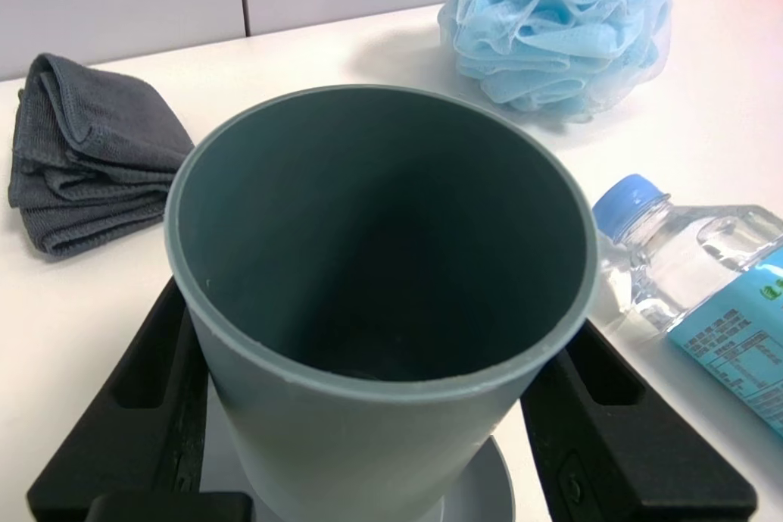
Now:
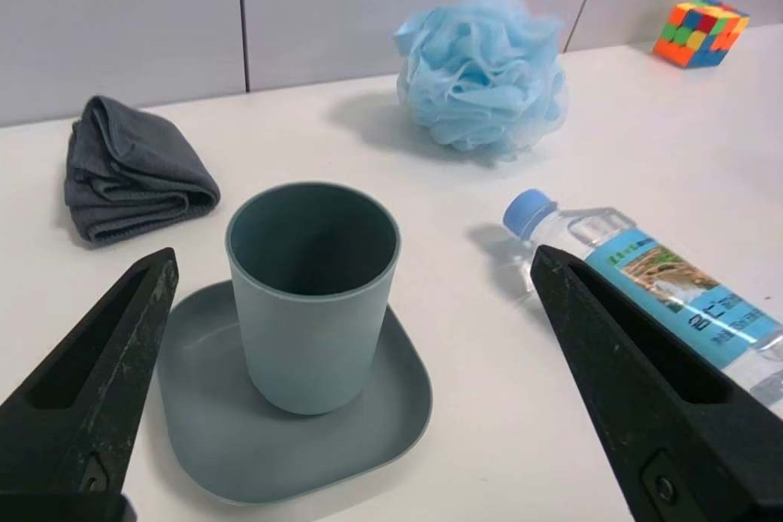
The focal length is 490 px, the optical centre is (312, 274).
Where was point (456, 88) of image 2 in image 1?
[524, 28]
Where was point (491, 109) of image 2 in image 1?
[570, 57]
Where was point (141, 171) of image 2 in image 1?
[106, 161]
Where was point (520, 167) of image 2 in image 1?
[595, 130]
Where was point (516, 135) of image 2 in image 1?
[599, 89]
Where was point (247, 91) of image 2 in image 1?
[246, 35]
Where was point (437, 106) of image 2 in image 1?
[496, 53]
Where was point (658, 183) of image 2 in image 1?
[781, 149]
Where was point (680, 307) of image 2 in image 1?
out of view
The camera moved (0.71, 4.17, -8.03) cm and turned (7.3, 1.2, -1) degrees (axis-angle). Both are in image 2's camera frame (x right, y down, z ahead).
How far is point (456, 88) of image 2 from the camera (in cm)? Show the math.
Same point in image 1: (524, 28)
Lens distortion: small
Corrected for the turn = (524, 28) rotated by (-7.3, -1.2, 1) degrees = (505, 107)
Parallax in x = 505 - 456 = 49 px
Pixels from centre = 505 - 312 = 193 px
Depth = (focal length * move right - pixels from centre * move ahead) / parallax = (490 * 0.71 - 193 * (-8.03)) / 49 = (347.9 - (-1549.79)) / 49 = 1897.69 / 49 = 38.7 cm
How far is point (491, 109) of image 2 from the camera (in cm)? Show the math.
Same point in image 1: (570, 57)
Lens distortion: small
Corrected for the turn = (570, 57) rotated by (-7.3, -1.2, 1) degrees = (549, 134)
Parallax in x = 549 - 491 = 58 px
Pixels from centre = 549 - 312 = 237 px
Depth = (focal length * move right - pixels from centre * move ahead) / parallax = (490 * 0.71 - 237 * (-8.03)) / 58 = (347.9 - (-1903.11)) / 58 = 2251.01 / 58 = 38.8 cm
